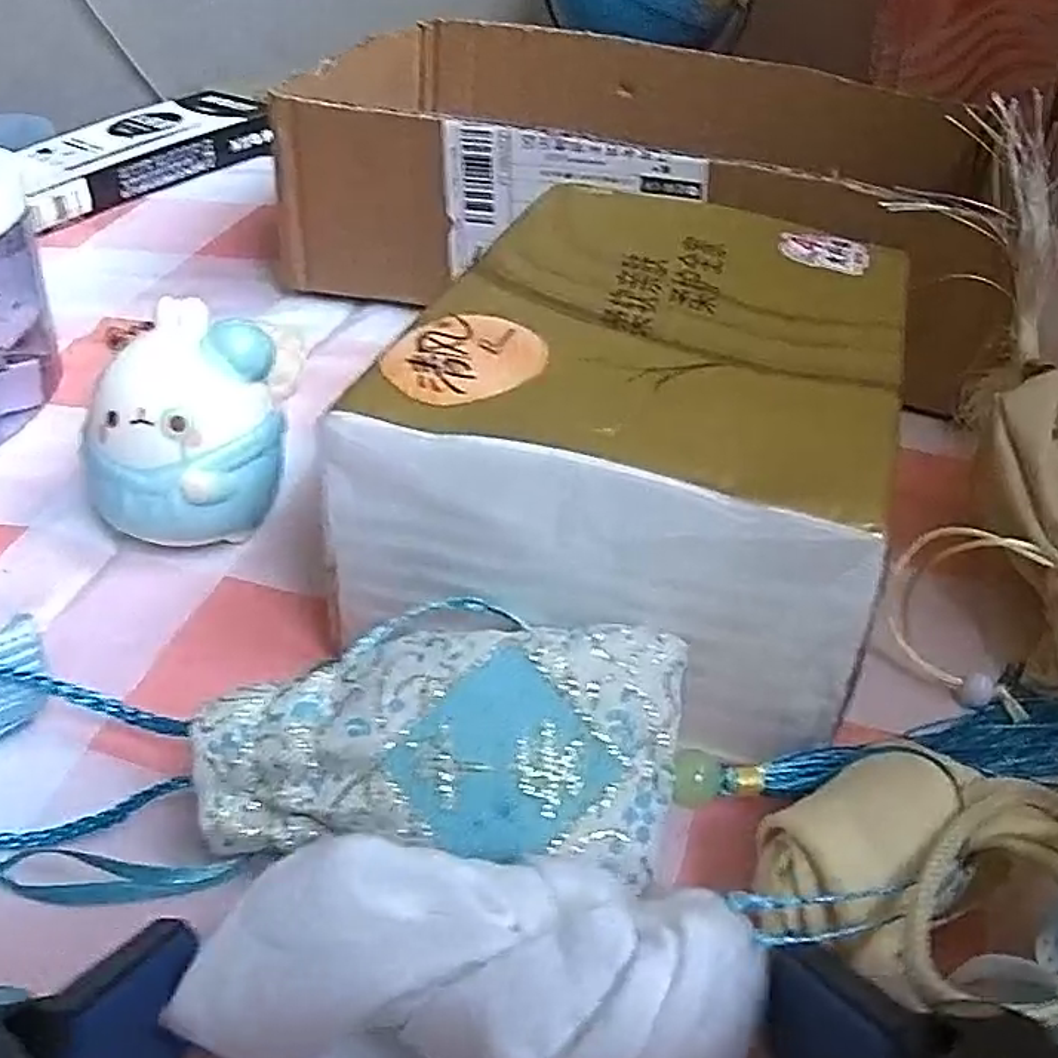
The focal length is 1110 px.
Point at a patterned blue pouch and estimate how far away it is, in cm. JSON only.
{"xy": [503, 747], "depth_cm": 17.1}
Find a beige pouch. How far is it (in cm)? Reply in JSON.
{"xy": [1054, 486], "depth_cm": 20.1}
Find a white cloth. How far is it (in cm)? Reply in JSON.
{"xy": [593, 1015], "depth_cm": 13.3}
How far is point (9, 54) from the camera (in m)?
1.308
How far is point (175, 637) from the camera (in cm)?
22.6
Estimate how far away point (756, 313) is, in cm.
20.5
